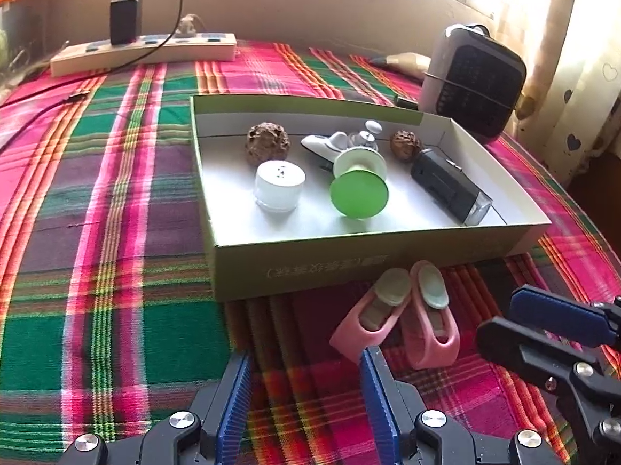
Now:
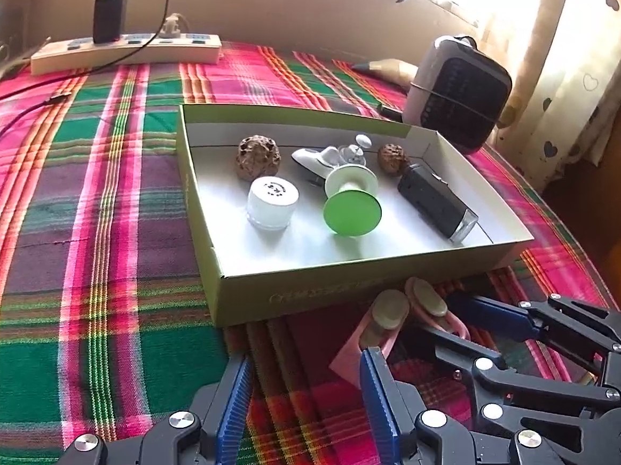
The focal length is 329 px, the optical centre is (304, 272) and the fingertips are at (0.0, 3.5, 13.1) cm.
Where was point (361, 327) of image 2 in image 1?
[361, 304]
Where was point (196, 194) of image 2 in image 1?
[200, 174]
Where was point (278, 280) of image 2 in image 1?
[275, 251]
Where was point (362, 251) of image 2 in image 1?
[369, 231]
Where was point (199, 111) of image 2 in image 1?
[209, 101]
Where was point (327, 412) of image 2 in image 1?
[324, 391]
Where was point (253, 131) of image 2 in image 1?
[262, 119]
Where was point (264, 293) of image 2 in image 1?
[262, 266]
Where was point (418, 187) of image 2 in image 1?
[430, 172]
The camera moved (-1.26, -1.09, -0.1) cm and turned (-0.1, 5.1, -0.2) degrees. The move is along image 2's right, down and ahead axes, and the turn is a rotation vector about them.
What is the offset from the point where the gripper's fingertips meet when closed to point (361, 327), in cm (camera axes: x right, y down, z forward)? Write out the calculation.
In image 1: (361, 304)
Lens distortion: small
Corrected for the turn = (361, 304) rotated by (0.1, -5.1, 0.2) degrees = (331, 303)
Shift in x = 331 − 361 = -30 px
Pixels from centre = 331 − 304 = 27 px
Depth = (focal length × move right − pixels from centre × move ahead) / shift = (329 × (-1.26) − 27 × (-0.1)) / (-30) = (-414.54 − (-2.7)) / (-30) = -411.84 / (-30) = 13.7 cm
Right of the camera = (x − centre x) × depth / focal length = (361 − 304) × 13.7 / 329 = 2.4 cm
Down from the camera = (y − centre y) × depth / focal length = (327 − 272) × 13.7 / 329 = 2.3 cm
From the fingertips = (right, down, depth) − fingertips = (2.4, 2.3, 13.7) − (0.0, 3.5, 13.1) = (2.4, -1.2, 0.6) cm
Between the fingers? maybe
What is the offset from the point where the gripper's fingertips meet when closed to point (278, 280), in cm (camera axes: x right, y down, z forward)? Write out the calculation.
In image 1: (275, 251)
Lens distortion: small
Corrected for the turn = (275, 251) rotated by (0.1, -5.1, 0.2) degrees = (245, 250)
Shift in x = 245 − 278 = -33 px
Pixels from centre = 245 − 304 = -59 px
Depth = (focal length × move right − pixels from centre × move ahead) / shift = (329 × (-1.26) − (-59) × (-0.1)) / (-33) = (-414.54 − 5.9) / (-33) = -420.44 / (-33) = 12.7 cm
Right of the camera = (x − centre x) × depth / focal length = (278 − 304) × 12.7 / 329 = -1.0 cm
Down from the camera = (y − centre y) × depth / focal length = (280 − 272) × 12.7 / 329 = 0.3 cm
From the fingertips = (right, down, depth) − fingertips = (-1.0, 0.3, 12.7) − (0.0, 3.5, 13.1) = (-1.0, -3.2, -0.4) cm
Between the fingers? no
